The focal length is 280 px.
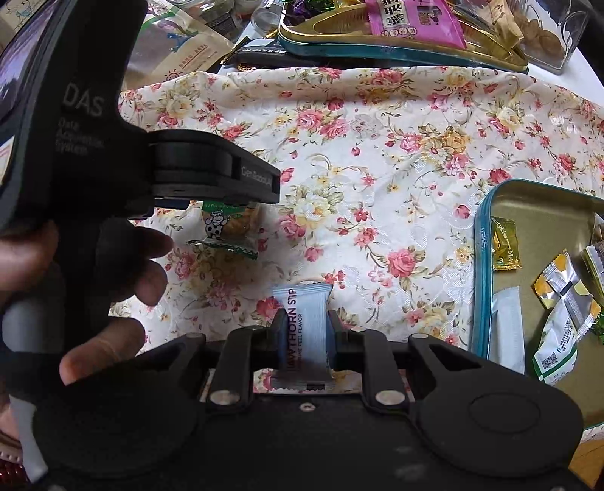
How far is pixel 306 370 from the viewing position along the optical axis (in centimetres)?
12.1

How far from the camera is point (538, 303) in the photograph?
167 mm

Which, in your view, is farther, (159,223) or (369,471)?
(159,223)

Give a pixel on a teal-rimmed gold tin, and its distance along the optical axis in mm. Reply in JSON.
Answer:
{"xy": [482, 272], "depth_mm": 168}

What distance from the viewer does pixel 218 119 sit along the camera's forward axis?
28.1cm

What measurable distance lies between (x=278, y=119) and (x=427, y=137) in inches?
5.79

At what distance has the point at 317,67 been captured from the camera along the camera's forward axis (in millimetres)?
227

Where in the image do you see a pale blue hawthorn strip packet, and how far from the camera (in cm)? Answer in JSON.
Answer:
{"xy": [304, 333], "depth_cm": 12.5}

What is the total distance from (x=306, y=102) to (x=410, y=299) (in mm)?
212

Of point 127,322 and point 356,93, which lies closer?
point 127,322

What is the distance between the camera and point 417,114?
23.9 centimetres

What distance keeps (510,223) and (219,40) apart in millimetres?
394

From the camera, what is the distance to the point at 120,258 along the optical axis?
0.102m

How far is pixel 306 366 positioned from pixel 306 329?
0.017 meters

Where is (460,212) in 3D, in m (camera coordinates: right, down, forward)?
(0.128, -0.027, 0.203)

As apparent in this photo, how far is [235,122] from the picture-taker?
278 mm

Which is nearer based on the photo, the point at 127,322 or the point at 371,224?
the point at 127,322

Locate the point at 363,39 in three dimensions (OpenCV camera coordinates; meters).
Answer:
(0.058, -0.202, 0.218)

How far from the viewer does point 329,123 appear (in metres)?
0.254
